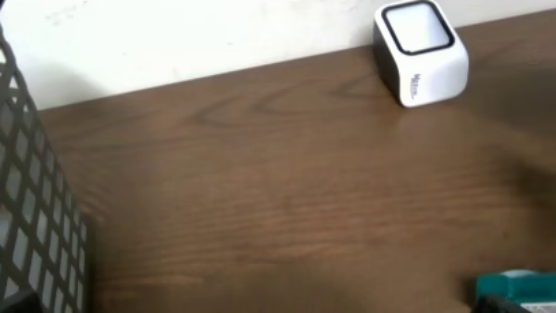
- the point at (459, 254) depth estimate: 41.6 cm.
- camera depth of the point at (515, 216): 44.0 cm.
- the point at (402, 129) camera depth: 54.4 cm.
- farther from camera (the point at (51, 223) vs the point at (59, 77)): The point at (59, 77).
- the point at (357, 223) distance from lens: 45.2 cm.
